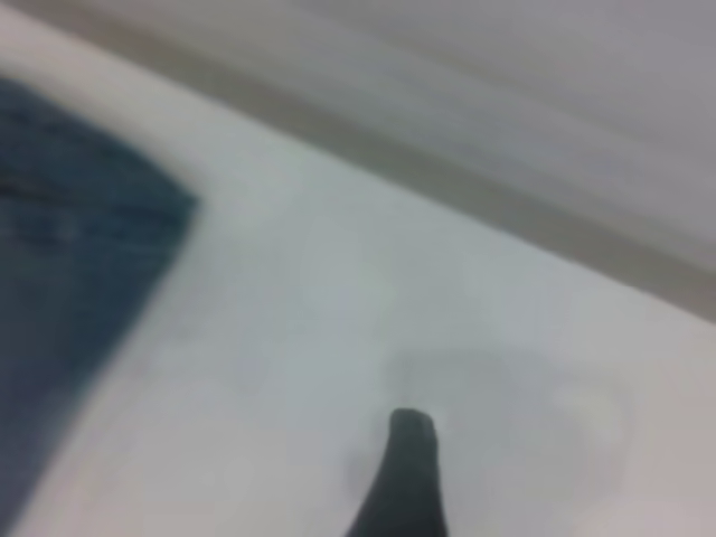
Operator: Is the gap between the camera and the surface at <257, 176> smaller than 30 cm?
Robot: No
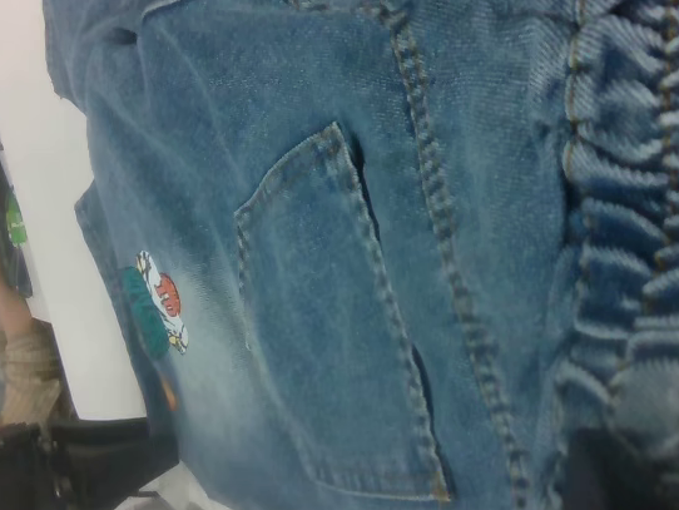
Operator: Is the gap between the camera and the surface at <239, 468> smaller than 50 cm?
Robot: Yes
